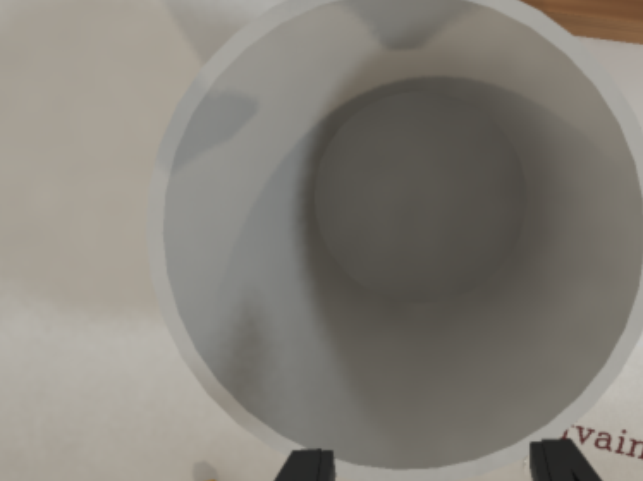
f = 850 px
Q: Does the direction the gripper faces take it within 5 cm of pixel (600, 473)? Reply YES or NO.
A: NO
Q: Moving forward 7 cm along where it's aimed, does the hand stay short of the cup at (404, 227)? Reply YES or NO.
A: YES
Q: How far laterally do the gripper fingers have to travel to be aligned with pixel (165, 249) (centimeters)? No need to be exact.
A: 5 cm to the left.
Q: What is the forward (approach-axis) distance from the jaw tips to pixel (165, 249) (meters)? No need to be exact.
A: 0.04 m more.
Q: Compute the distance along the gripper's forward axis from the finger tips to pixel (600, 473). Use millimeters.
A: Looks like 87 mm.
